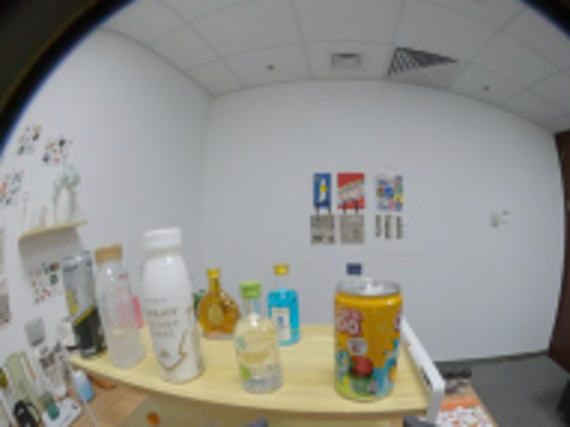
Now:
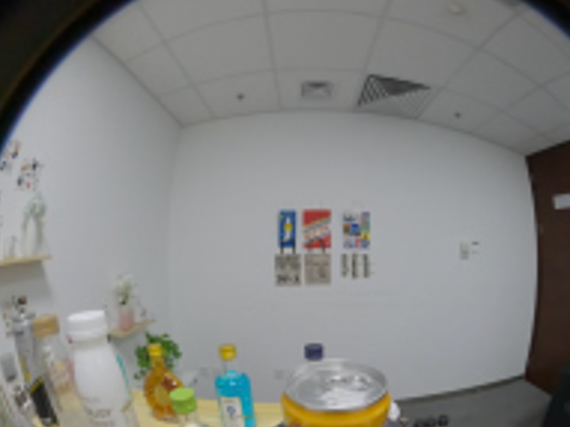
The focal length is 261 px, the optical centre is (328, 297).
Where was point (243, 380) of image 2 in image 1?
[292, 295]
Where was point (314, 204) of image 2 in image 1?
[349, 167]
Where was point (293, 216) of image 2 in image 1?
[328, 178]
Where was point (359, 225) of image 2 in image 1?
[392, 188]
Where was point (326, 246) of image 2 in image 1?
[360, 207]
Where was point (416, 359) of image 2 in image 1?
[444, 323]
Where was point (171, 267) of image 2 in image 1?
[207, 229]
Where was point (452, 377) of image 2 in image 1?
[478, 345]
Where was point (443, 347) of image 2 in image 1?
[471, 314]
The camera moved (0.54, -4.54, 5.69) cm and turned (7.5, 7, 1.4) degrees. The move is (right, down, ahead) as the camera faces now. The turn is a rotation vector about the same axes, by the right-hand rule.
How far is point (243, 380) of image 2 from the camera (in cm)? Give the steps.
Same point in image 1: (292, 295)
Lens distortion: too large to triangulate
Estimated depth ≈ 24.5 cm
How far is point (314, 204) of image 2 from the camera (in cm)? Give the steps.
Same point in image 1: (349, 167)
Lens distortion: too large to triangulate
Estimated depth ≈ 186.8 cm
